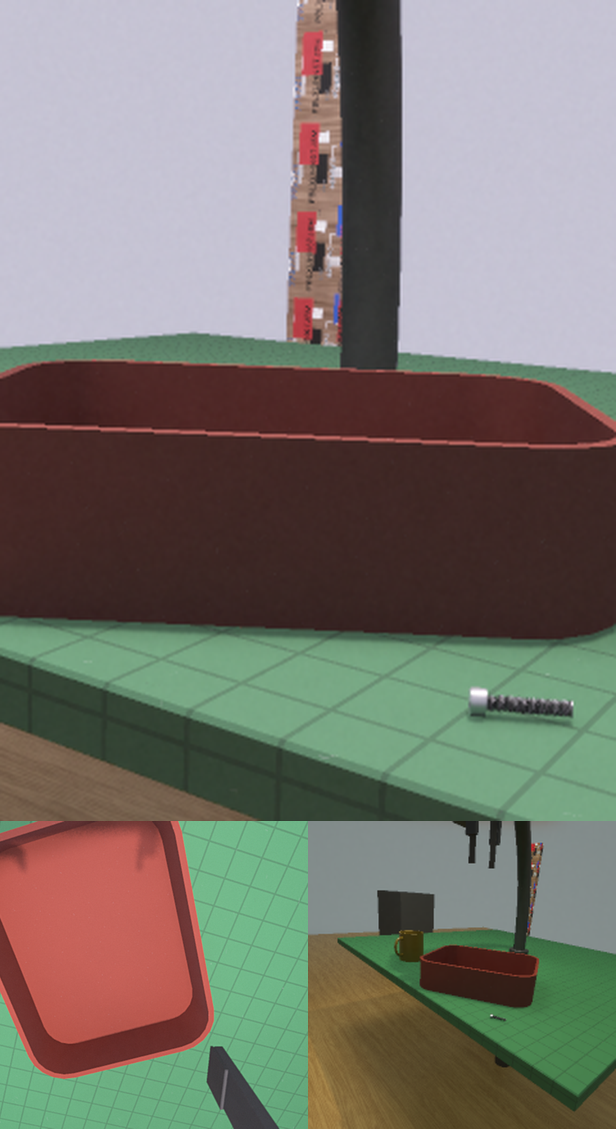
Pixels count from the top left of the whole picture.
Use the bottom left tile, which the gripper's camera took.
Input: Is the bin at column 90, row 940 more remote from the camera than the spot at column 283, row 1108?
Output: No.
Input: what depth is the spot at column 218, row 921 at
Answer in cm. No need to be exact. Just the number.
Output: 44
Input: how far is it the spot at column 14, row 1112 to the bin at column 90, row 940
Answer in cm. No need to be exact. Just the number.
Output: 34
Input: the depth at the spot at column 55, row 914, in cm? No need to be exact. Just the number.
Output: 40
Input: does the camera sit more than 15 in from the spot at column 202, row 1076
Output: Yes.
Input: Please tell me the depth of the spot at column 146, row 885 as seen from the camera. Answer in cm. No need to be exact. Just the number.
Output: 41
